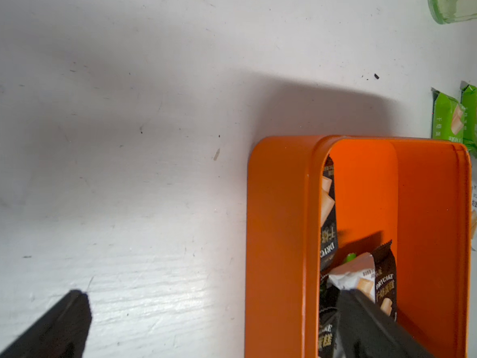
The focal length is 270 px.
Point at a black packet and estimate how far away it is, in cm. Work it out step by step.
Position in the image: (329, 238)
Edges: (328, 267), (331, 159)
Size in the image = sqrt((331 - 328)**2 + (267 - 159)**2) = 108 px
True size ~ 7.0 cm
Depth = focal length * true size / size in the image = 270 * 7.0 / 108 = 17.5 cm
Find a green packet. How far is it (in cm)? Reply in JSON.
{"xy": [474, 96], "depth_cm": 33.6}
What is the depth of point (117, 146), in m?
0.148
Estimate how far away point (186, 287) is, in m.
0.168
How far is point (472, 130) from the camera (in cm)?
33.2
